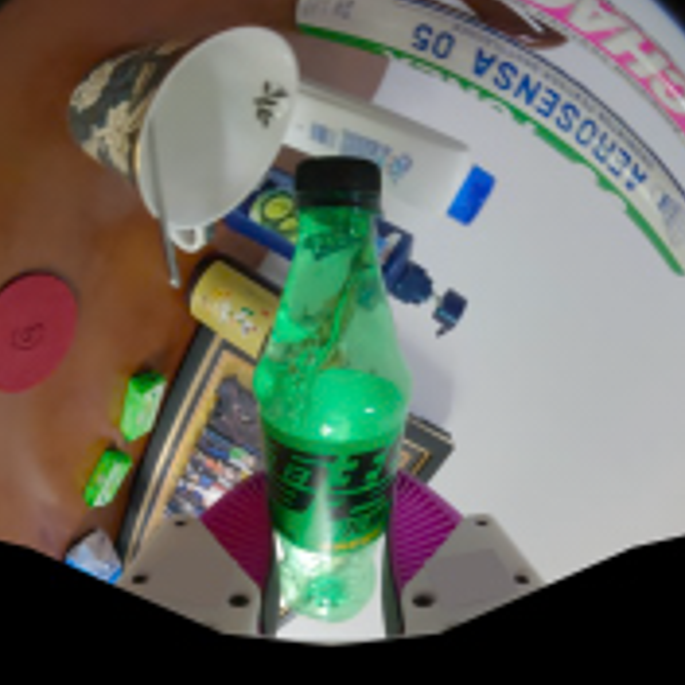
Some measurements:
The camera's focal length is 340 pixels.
Query: Pixel (247, 360) is less than 0.76 m from camera, true? Yes or no?
Result: Yes
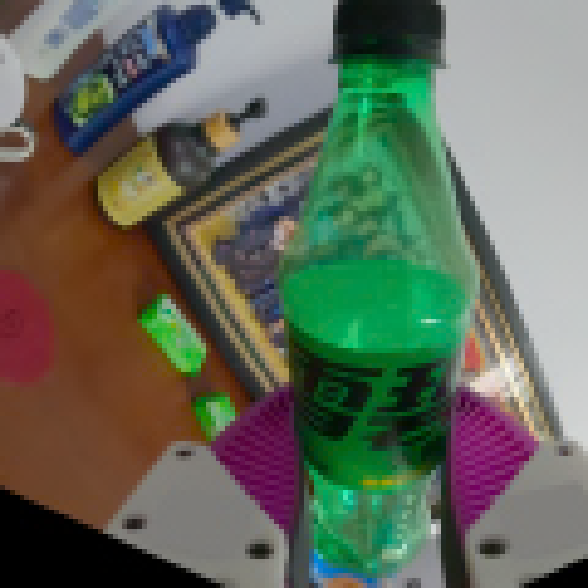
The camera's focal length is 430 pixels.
Query: Pixel (365, 95) is less than 0.2 m from camera, true? Yes or no?
Result: Yes
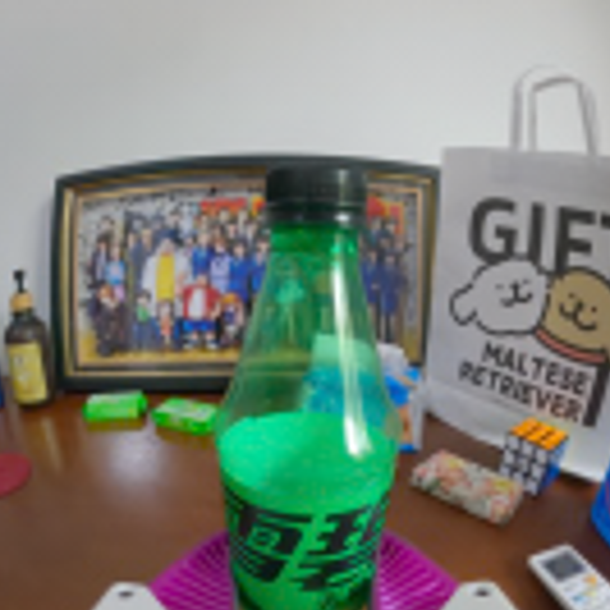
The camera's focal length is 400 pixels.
Query: Pixel (534, 135) is less than 0.18 m from camera, true? Yes or no?
Result: No
